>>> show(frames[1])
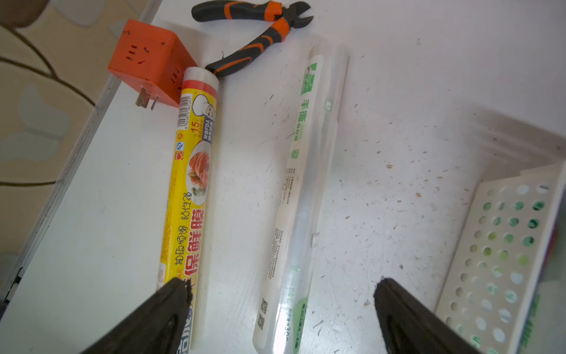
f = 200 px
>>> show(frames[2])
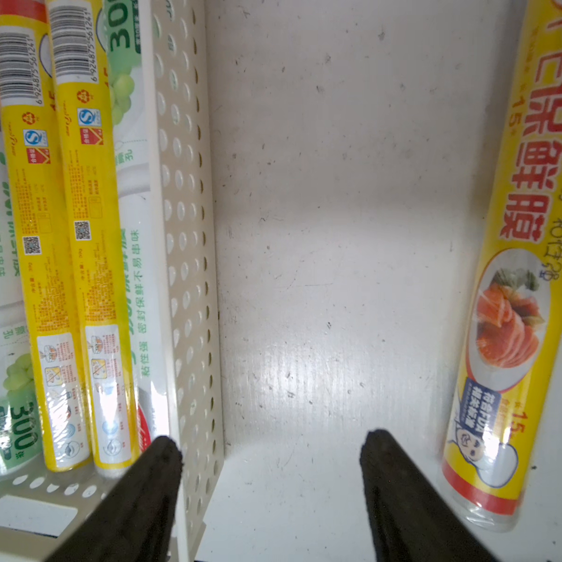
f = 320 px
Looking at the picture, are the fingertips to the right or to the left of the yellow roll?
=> left
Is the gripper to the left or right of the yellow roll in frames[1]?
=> right
